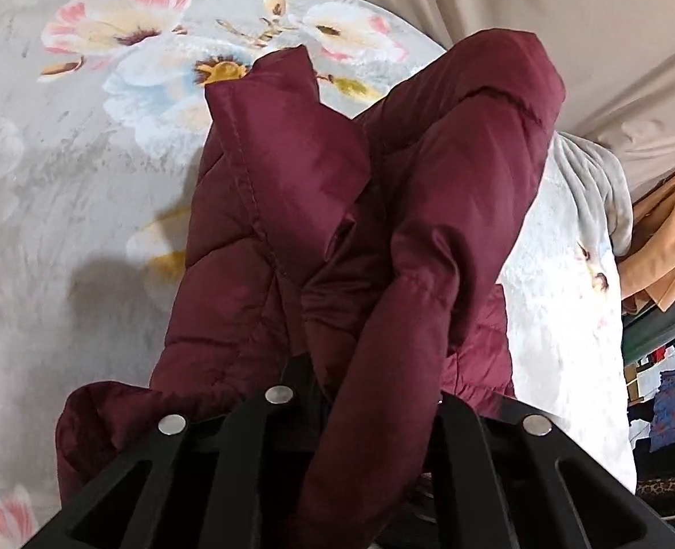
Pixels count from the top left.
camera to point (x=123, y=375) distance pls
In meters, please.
0.225
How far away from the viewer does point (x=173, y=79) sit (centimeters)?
31.3
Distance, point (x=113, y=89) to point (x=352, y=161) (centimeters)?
33.4
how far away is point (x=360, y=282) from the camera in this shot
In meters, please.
0.100
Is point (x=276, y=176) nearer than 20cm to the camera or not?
yes
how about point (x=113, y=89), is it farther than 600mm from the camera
no
